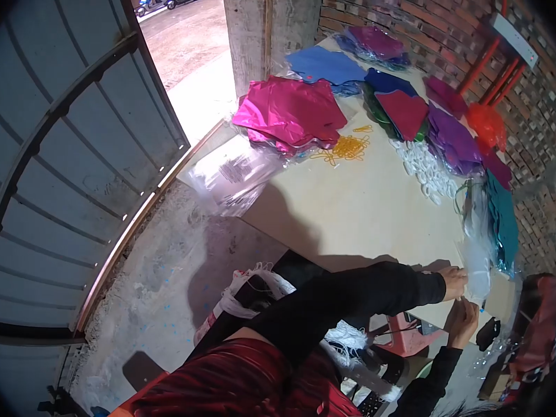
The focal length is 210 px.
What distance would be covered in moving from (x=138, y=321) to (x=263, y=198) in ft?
4.25

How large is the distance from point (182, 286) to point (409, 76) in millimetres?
1587

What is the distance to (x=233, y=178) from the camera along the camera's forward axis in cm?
42.2

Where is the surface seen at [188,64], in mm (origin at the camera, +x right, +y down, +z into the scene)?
(-1396, -2261, 2564)

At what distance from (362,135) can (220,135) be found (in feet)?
1.14

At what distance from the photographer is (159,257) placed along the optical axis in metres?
1.17

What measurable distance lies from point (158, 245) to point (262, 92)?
1142 mm

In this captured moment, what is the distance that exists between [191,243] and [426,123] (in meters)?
1.29

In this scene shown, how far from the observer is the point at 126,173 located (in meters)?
1.03

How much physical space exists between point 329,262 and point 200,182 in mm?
300

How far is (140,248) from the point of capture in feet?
3.91

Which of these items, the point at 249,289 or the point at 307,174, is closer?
the point at 307,174

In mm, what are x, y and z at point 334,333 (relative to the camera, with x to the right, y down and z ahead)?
(148, 324, 471)

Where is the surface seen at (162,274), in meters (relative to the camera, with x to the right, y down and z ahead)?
(-0.711, 0.408, 1.136)

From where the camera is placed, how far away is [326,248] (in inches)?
15.02

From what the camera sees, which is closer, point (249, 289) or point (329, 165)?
point (329, 165)

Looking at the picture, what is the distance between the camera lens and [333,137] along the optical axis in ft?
1.44

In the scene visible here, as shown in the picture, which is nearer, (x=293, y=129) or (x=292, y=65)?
(x=293, y=129)

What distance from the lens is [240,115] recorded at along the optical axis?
0.46m

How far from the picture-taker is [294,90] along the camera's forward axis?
509mm

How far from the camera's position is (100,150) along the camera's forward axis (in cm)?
78.4

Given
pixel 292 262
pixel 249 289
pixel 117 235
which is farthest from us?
pixel 117 235

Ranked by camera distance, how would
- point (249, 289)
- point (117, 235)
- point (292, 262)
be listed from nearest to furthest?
point (249, 289), point (292, 262), point (117, 235)
